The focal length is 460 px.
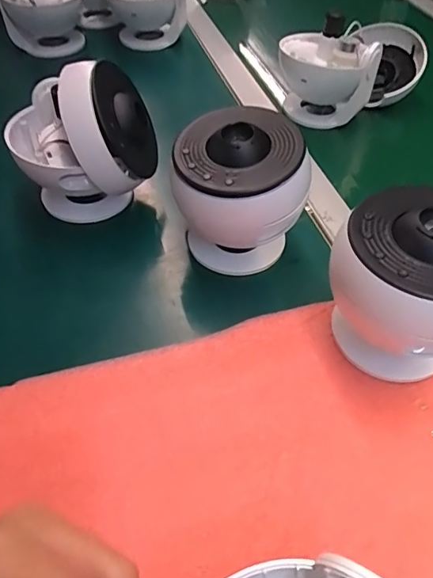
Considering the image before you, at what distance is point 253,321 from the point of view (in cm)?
37.4

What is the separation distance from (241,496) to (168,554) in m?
0.05

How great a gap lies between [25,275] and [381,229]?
0.982ft

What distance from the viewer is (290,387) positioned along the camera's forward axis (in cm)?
33.5

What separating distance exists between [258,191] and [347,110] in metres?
0.30

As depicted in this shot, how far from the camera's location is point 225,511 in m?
0.28

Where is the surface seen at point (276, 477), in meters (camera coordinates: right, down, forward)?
(0.039, 0.121, 0.290)

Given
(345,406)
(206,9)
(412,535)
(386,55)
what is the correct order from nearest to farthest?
(412,535), (345,406), (386,55), (206,9)

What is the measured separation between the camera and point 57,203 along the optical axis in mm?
470

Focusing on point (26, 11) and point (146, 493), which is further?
point (26, 11)

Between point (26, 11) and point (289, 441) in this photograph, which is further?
point (26, 11)

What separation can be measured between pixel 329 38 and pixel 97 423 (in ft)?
1.57

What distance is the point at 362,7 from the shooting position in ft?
3.28

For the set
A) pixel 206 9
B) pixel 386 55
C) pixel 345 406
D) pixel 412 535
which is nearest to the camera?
pixel 412 535

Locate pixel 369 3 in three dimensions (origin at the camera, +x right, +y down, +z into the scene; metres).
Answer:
(0.332, -0.618, 0.996)

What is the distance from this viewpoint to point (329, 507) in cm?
27.8

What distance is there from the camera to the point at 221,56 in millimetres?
966

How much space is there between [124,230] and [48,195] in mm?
89

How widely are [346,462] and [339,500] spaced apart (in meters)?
0.03

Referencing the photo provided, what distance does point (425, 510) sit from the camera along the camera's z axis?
0.28 meters

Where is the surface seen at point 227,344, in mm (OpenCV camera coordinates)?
(9, 44, 360)

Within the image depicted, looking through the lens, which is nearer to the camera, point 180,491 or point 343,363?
point 180,491

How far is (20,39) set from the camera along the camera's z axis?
2.209 ft
